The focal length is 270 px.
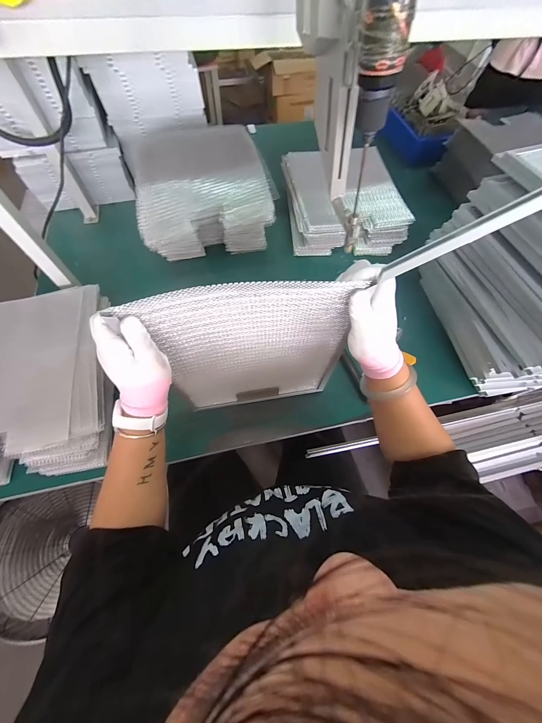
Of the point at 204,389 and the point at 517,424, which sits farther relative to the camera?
the point at 517,424

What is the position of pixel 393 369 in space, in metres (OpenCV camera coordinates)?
(0.158, 0.010, 0.350)

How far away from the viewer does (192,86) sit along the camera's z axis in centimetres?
70.2

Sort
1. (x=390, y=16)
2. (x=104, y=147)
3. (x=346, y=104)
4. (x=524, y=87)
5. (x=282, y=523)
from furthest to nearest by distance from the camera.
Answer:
(x=524, y=87)
(x=104, y=147)
(x=282, y=523)
(x=346, y=104)
(x=390, y=16)

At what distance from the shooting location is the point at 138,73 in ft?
2.185

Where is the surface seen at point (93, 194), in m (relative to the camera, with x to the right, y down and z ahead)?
(-0.523, -0.493, 0.797)

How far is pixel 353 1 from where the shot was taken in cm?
21.3

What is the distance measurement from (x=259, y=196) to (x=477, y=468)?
3.207ft

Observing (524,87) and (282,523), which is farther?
(524,87)

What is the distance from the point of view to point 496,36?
3.573ft

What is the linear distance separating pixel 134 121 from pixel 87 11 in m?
0.476

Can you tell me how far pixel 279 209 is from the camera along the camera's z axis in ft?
2.672

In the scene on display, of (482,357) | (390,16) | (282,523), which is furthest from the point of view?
(482,357)

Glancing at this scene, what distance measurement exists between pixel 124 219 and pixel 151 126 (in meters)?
0.271

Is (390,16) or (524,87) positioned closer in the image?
(390,16)

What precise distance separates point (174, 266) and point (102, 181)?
0.330 metres

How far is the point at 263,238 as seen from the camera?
2.404 feet

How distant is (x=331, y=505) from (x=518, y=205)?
33.5 centimetres

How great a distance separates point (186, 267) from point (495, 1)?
5.259 feet

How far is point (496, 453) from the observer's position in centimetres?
79.1

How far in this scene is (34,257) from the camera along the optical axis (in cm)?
52.9

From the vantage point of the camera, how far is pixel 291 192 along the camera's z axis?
0.757 metres

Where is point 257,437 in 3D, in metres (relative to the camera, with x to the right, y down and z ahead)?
(-0.028, 0.159, 0.562)
